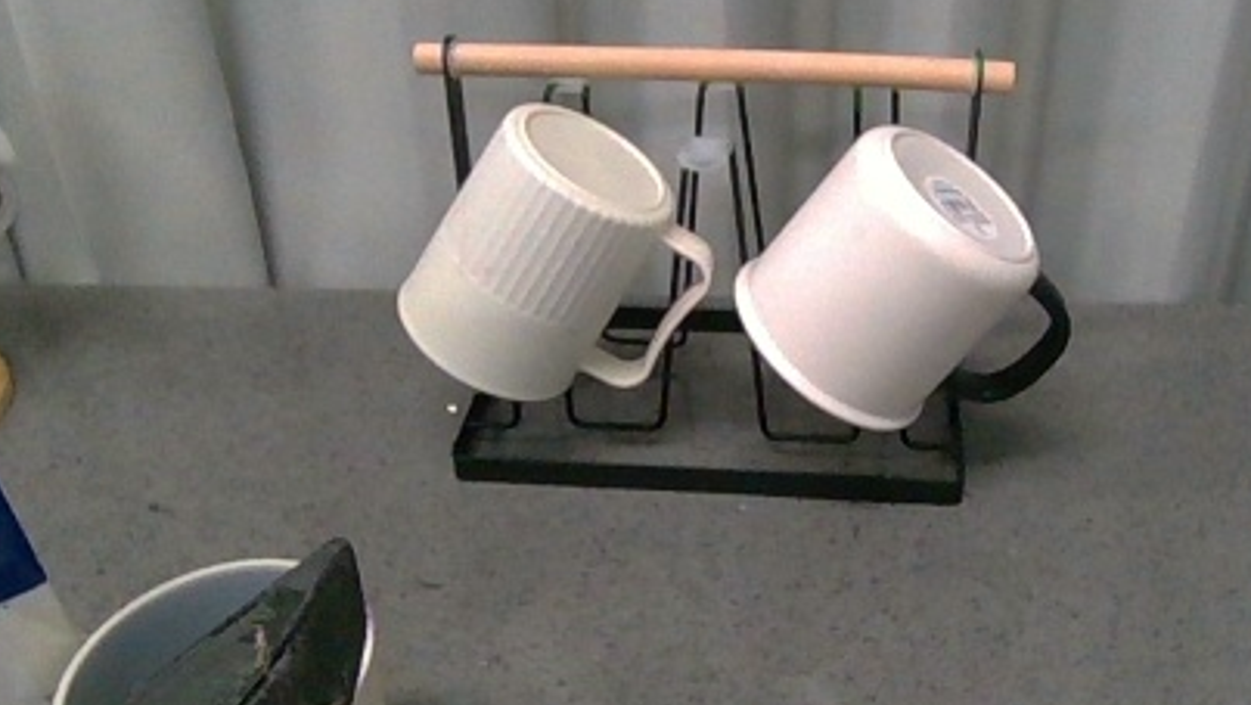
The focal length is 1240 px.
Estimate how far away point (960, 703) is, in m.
0.442
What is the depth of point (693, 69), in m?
0.512
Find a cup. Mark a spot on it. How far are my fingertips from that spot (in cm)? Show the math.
Where the fingertips would meet: pixel (843, 572), depth ≈ 10.0 cm
Cup: pixel (554, 218), depth ≈ 46.0 cm
Forward = object depth − fingertip depth = 46.0 − 10.0 = 36.0 cm
Right of the fingertips ≈ -7.9 cm
Down from the fingertips ≈ -5.1 cm
Straight-line distance = √(forward² + right² + down²) = √(36.0² + (-7.9)² + (-5.1)²) = 37.2 cm
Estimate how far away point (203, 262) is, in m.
0.695
